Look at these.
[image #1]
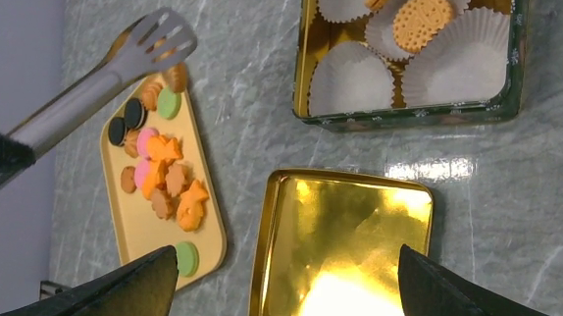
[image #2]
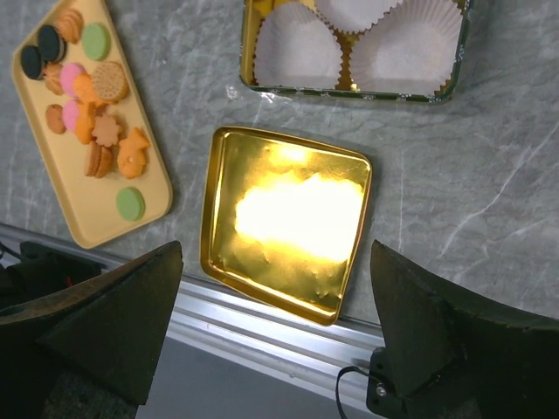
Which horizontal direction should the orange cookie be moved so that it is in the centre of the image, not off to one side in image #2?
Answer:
right
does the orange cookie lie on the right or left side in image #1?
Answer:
right
